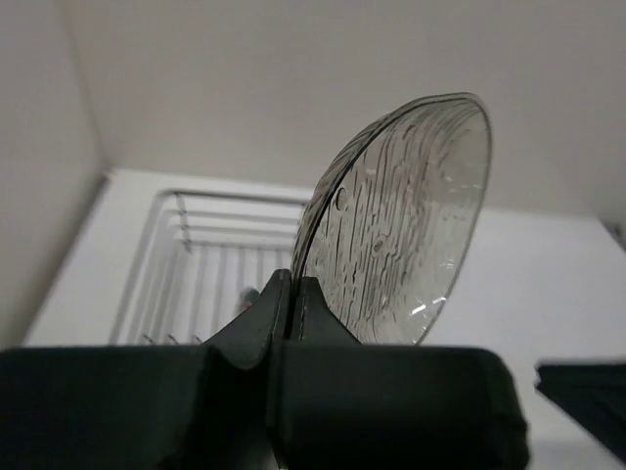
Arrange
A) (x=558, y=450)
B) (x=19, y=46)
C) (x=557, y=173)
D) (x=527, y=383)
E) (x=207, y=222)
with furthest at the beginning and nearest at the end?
(x=557, y=173), (x=207, y=222), (x=527, y=383), (x=558, y=450), (x=19, y=46)

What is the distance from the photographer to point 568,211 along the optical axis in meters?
0.891

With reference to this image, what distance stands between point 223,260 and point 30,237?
271 mm

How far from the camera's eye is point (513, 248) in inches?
30.47

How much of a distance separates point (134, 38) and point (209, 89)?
0.419 feet

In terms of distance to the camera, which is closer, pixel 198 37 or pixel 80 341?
pixel 80 341

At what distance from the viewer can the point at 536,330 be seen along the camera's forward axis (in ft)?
2.104

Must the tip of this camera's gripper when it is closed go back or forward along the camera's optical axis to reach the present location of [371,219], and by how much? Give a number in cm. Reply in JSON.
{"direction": "forward", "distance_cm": 2.8}

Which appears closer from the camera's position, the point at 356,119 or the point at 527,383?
the point at 527,383

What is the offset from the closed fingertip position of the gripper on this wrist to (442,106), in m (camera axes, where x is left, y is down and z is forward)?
(-0.066, -0.078, 0.027)

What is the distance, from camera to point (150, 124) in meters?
0.683

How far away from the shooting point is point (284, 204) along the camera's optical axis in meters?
0.748

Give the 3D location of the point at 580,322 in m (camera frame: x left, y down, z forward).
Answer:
(-0.470, 0.147, 0.668)

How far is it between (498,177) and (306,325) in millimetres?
827

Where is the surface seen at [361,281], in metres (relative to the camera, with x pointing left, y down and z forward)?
(-0.023, 0.021, 0.185)

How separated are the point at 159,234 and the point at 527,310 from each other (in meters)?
0.646

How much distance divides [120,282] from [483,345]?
22.36 inches

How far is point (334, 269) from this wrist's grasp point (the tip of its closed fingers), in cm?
2.4

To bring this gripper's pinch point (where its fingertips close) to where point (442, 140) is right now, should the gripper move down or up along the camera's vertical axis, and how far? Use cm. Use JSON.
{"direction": "up", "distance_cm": 6.5}

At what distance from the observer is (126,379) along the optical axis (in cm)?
3.2

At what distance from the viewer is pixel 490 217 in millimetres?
830

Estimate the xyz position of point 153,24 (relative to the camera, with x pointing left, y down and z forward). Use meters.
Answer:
(0.234, -0.312, 0.556)

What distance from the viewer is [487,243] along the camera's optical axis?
770 millimetres

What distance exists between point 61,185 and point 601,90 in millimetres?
917

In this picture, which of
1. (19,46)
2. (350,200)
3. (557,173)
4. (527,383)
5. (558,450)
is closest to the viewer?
(350,200)

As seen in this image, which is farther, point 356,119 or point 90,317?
point 356,119

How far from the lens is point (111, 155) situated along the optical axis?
28.72 inches
